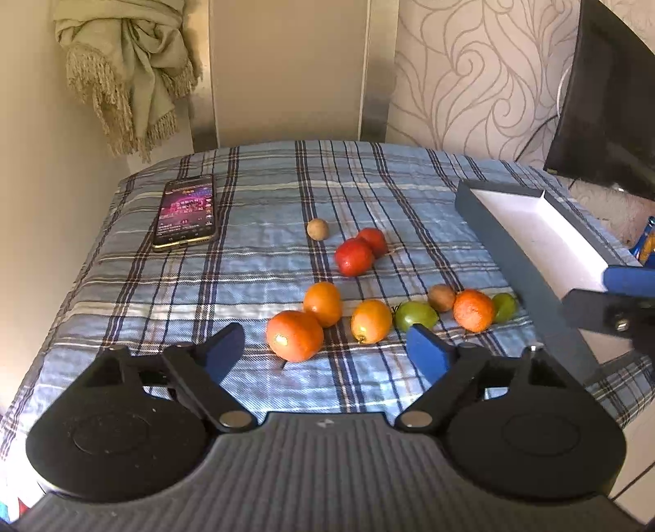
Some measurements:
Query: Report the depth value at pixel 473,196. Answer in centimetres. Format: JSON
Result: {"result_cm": 34.4}
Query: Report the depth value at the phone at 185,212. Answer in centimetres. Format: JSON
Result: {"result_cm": 34.2}
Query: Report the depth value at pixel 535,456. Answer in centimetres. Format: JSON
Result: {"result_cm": 4.0}
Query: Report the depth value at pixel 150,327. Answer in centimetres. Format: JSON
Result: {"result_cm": 22.2}
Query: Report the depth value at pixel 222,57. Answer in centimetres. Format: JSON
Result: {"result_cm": 44.6}
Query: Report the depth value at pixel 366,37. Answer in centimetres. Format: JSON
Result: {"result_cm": 44.7}
